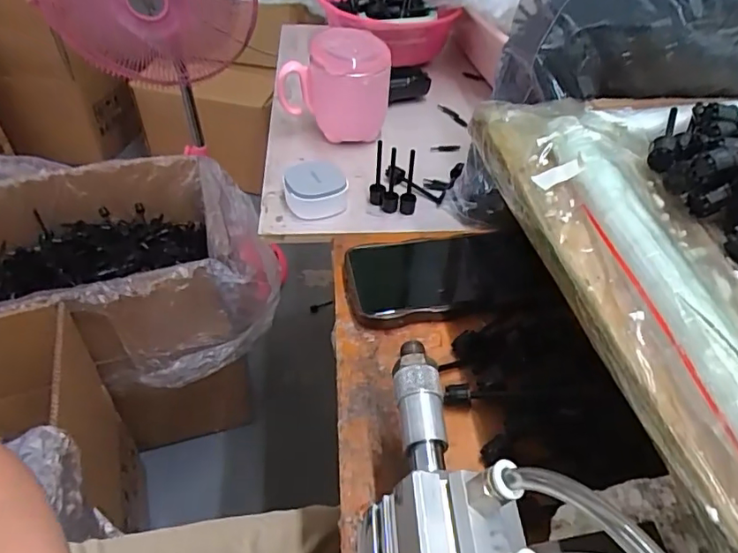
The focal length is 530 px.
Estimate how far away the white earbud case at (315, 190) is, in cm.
48.8
